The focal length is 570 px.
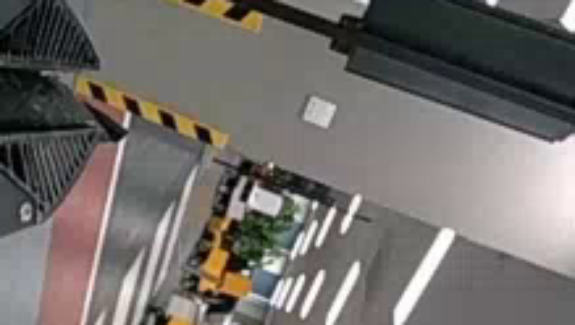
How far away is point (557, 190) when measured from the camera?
2475 millimetres

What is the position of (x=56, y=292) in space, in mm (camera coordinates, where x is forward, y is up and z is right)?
(3840, -857, -1536)

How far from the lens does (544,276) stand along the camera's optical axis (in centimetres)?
323.0

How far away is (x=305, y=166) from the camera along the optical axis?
8.639 ft

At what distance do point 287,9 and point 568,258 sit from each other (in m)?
1.85

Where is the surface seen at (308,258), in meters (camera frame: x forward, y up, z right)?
(9.562, -1.549, 0.335)

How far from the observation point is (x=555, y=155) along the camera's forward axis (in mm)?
2395

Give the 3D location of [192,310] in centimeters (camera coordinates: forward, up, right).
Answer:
(811.0, -203.7, -131.7)

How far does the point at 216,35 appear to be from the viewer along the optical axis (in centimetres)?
238.5

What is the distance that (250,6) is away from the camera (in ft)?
5.26

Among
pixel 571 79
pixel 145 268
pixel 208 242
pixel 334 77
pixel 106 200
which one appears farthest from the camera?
pixel 208 242

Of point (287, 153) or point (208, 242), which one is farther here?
point (208, 242)

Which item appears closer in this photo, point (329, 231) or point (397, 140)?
point (397, 140)

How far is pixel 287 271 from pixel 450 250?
17.556ft

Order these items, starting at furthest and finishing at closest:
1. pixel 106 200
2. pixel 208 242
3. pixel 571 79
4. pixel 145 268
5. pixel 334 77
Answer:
pixel 208 242, pixel 145 268, pixel 106 200, pixel 334 77, pixel 571 79

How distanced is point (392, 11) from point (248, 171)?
23.734ft

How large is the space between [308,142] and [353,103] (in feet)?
0.93

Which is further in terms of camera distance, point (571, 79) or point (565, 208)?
point (565, 208)

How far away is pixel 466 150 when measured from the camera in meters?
2.46

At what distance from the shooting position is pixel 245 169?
28.728 feet

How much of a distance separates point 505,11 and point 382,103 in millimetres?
839

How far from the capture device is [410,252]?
229.22 inches

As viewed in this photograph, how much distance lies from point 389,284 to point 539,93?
4874mm
